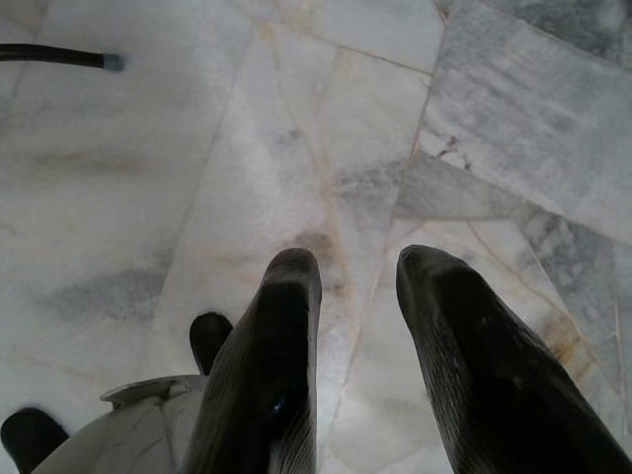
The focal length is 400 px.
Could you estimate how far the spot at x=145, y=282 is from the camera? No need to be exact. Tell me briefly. I'd estimate 65 cm.
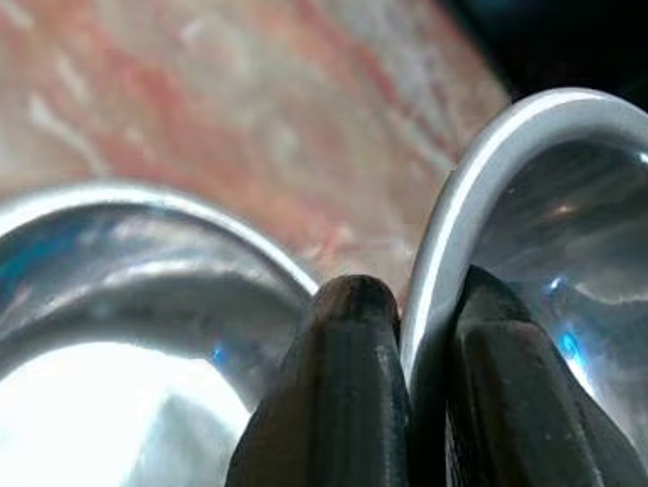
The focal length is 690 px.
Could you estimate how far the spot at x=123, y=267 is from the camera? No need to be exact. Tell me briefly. I'd estimate 20 cm.
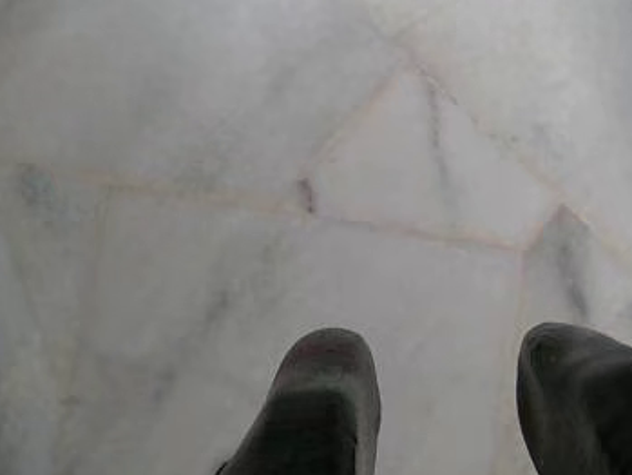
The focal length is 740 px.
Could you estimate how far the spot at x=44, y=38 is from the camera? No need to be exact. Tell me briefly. I'd estimate 76 cm.
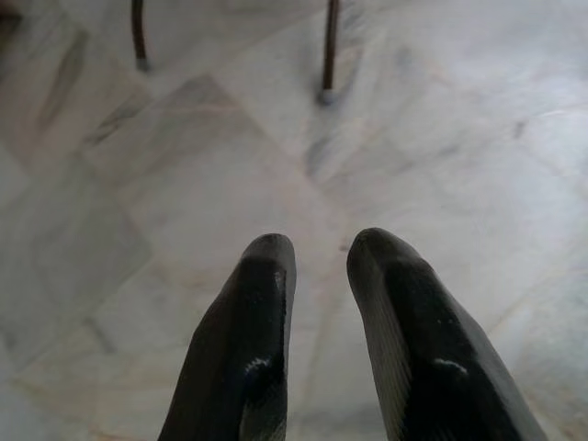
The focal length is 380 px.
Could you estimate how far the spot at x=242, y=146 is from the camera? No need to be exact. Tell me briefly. I'd estimate 82 cm.
